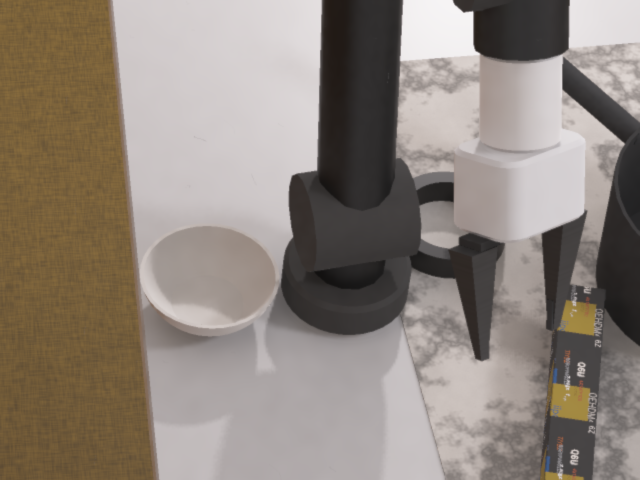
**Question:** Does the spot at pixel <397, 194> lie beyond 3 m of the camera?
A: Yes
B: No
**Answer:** B

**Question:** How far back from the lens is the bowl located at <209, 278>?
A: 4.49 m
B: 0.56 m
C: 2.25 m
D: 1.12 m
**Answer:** C

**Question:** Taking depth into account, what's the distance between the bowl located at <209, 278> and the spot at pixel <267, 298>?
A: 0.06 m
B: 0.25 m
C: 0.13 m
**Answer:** A

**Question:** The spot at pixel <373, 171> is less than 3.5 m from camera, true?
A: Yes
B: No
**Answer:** A

